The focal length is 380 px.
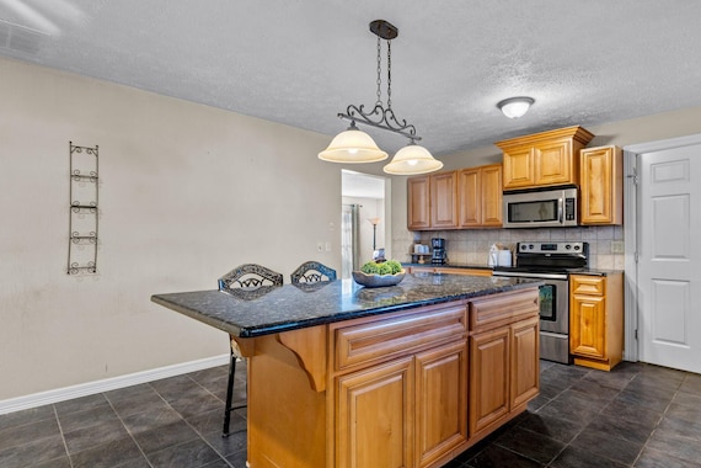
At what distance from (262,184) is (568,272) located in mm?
3198

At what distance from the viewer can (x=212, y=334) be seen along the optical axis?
3.60 metres

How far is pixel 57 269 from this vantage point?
2.84 m

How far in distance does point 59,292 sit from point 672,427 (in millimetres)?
4319

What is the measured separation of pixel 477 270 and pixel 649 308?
165 centimetres

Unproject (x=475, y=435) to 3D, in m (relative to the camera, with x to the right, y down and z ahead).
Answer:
(0.68, 1.10, 2.03)

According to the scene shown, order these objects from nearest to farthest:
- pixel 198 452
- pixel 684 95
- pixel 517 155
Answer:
pixel 198 452
pixel 684 95
pixel 517 155

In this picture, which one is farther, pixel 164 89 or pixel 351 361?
pixel 164 89

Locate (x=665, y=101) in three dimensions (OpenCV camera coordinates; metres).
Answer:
(2.79, -1.17, 3.31)

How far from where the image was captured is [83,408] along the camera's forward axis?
2684 millimetres

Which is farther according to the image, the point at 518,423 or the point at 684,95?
the point at 684,95

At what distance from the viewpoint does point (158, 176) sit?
3323mm

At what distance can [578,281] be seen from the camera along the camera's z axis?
3.53 meters

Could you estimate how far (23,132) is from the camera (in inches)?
108

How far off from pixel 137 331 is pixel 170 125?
1820 millimetres

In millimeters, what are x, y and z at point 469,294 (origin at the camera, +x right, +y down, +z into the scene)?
(610, 313, 1915)

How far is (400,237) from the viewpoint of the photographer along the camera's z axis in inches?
229

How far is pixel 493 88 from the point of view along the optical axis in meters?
3.10

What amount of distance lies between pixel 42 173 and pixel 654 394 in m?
4.92

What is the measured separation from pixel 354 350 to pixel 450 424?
0.81 m

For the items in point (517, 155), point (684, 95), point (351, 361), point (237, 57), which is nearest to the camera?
point (351, 361)

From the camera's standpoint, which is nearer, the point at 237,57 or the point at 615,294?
the point at 237,57

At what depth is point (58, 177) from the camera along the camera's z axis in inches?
113
